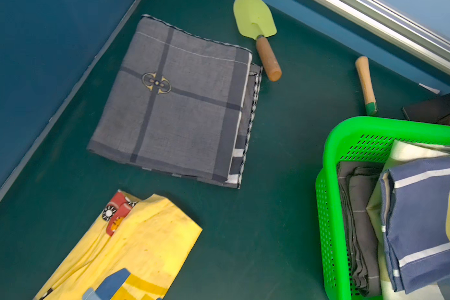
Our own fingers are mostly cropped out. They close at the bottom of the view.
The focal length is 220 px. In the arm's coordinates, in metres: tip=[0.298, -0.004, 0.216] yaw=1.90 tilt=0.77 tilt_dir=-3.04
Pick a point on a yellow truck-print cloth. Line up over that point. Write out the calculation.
Yellow truck-print cloth: at (121, 268)
Going straight down, the gripper lands at: (218, 255)
Offset right in the picture ≈ -0.115 m
Offset up in the picture ≈ -0.011 m
Picture right, in the arm's axes = (cos(yaw), sin(yaw)) = (cos(1.90), sin(1.90)) = (-0.323, 0.946)
Picture up, in the arm's axes = (-sin(yaw), cos(yaw)) = (-0.946, -0.323)
Move = offset right · picture right + offset up · picture up = -0.115 · (-0.323, 0.946) + (-0.011) · (-0.946, -0.323) = (0.048, -0.105) m
Goal = tip + move = (0.298, -0.004) + (0.048, -0.105) = (0.346, -0.109) m
Distance to move = √(0.048² + (-0.105)²) = 0.115 m
Lined up to begin with (within 0.02 m)? 0.115 ≥ 0.02, so no
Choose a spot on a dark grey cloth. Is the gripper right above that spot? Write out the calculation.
Dark grey cloth: at (170, 118)
Going straight down, the gripper lands at: (218, 255)
Offset right in the picture ≈ -0.076 m
Offset up in the picture ≈ 0.176 m
Picture right, in the arm's axes = (cos(yaw), sin(yaw)) = (cos(1.90), sin(1.90)) = (-0.323, 0.946)
Picture up, in the arm's axes = (-sin(yaw), cos(yaw)) = (-0.946, -0.323)
Move = offset right · picture right + offset up · picture up = -0.076 · (-0.323, 0.946) + 0.176 · (-0.946, -0.323) = (-0.142, -0.129) m
Goal = tip + move = (0.298, -0.004) + (-0.142, -0.129) = (0.156, -0.133) m
Distance to move = √((-0.142)² + (-0.129)²) = 0.192 m
Lined up (within 0.02 m)? 0.192 ≥ 0.02, so no
